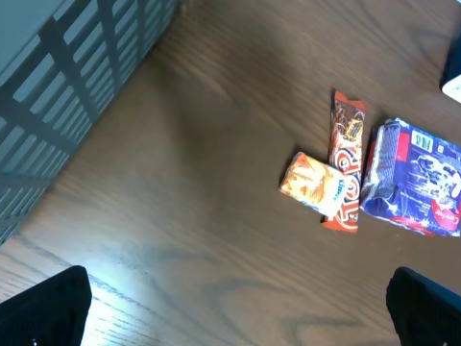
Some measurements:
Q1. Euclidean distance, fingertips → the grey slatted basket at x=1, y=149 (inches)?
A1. 6.2

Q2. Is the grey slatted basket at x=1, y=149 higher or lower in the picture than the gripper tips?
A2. higher

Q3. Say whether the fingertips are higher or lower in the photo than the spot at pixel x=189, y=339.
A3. higher

